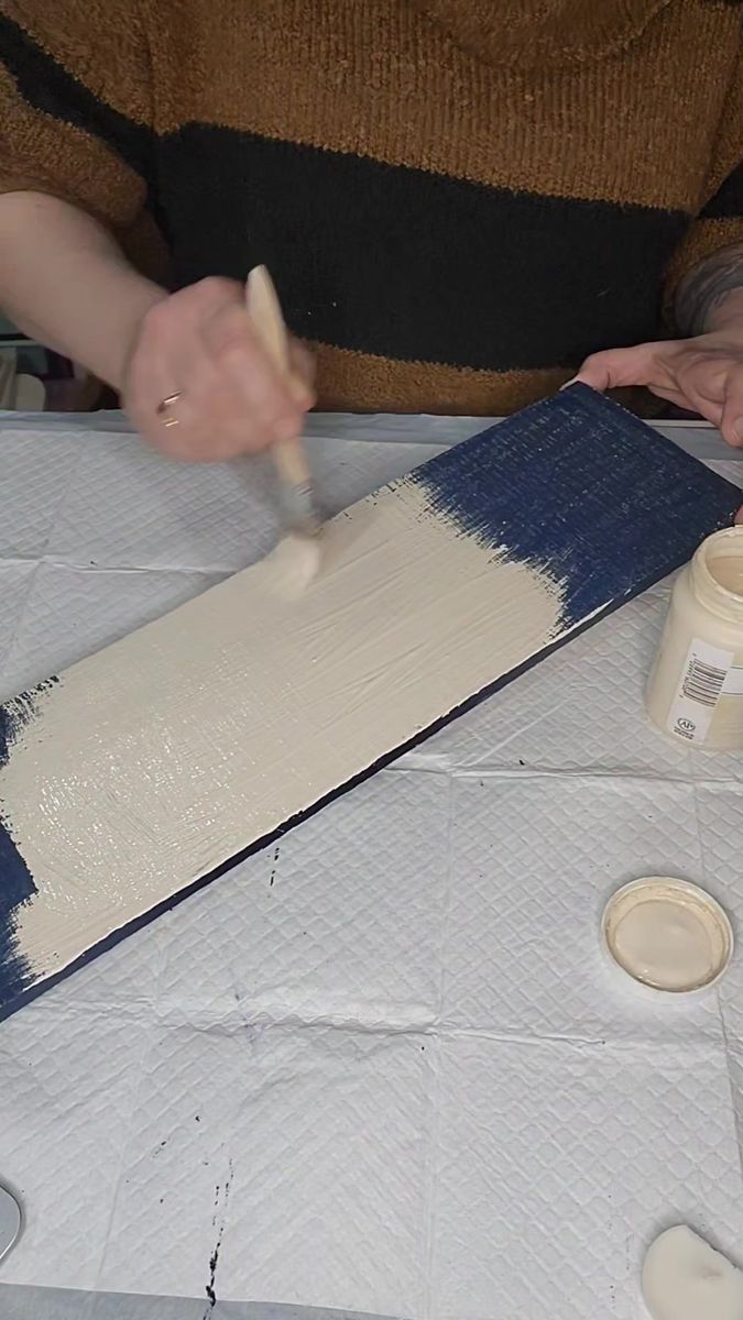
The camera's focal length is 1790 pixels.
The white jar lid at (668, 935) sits 34.2 in from the camera.
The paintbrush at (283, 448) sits 37.2 in from the camera.
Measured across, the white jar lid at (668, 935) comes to 2.6 in.
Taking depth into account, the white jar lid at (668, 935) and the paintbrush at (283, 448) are 12.6 in apart.
